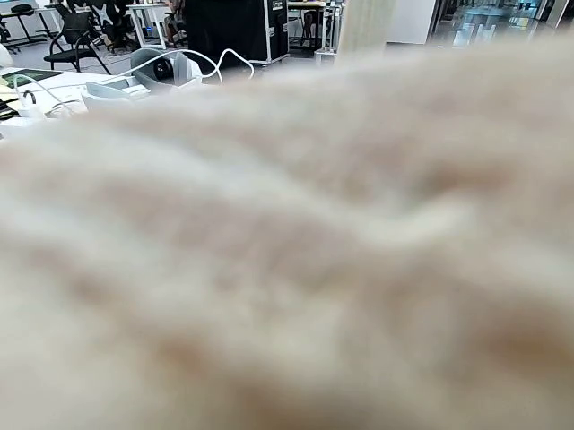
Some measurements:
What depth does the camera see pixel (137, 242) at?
0.074 metres
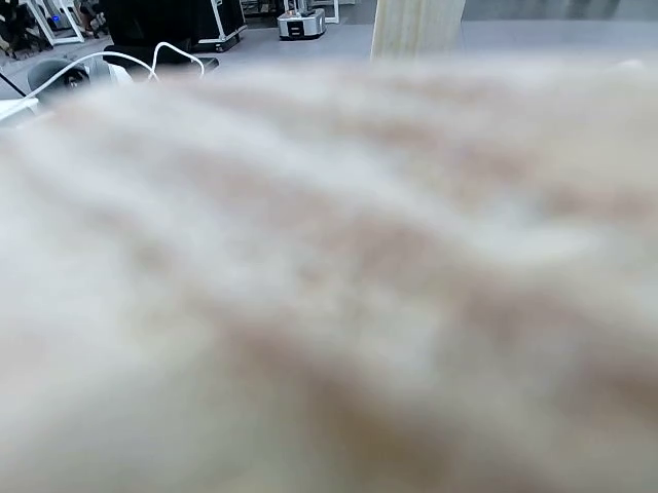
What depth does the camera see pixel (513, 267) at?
0.084 metres
